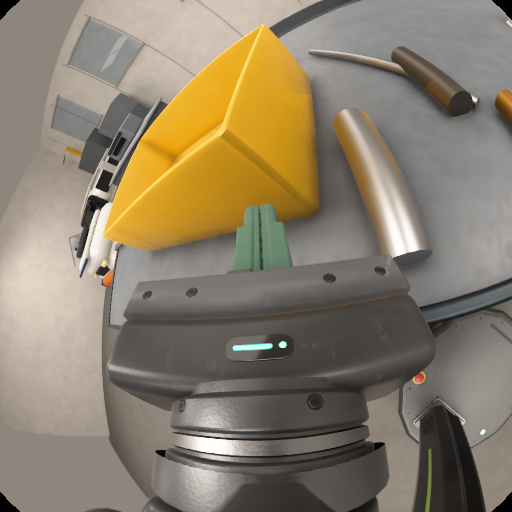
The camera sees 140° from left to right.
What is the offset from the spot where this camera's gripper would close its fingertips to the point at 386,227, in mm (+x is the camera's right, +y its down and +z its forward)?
(120, 4, 11)

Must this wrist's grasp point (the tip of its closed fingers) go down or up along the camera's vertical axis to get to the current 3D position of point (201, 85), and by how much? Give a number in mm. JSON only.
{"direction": "up", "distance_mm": 422}

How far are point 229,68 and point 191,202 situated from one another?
0.392m

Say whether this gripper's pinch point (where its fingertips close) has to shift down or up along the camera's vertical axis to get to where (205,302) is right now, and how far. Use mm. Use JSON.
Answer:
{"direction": "down", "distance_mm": 47}

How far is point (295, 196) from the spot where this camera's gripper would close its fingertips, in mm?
96

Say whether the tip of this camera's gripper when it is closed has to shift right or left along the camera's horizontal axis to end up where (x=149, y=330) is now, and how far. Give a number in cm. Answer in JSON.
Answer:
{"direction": "left", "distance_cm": 4.0}

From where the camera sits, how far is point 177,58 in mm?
2650

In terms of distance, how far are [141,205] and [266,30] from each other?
0.417 m

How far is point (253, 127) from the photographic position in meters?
0.176

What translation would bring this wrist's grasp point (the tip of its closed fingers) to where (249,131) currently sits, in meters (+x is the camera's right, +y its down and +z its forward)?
(-0.010, -0.085, 0.010)

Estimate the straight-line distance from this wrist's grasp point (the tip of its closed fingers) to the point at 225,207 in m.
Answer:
0.136

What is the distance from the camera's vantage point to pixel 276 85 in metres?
0.226

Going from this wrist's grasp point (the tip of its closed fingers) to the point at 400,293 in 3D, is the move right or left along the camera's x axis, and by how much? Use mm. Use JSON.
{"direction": "right", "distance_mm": 47}

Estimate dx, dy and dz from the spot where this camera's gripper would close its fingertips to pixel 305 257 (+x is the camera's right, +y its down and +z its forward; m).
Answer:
(0.063, 0.033, 0.116)

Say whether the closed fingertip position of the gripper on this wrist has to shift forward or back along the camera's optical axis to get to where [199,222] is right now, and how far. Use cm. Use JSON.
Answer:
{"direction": "forward", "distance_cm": 18.7}

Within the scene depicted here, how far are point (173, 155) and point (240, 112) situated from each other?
0.693m

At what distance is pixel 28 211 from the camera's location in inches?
126.33

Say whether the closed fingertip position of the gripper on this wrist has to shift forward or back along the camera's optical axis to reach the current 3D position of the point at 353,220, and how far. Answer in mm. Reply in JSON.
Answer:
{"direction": "forward", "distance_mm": 83}

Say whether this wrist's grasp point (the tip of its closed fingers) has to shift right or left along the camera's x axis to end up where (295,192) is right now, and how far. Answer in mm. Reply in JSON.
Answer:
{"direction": "right", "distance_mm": 42}

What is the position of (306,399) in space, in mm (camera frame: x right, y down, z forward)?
(11, 30, 36)
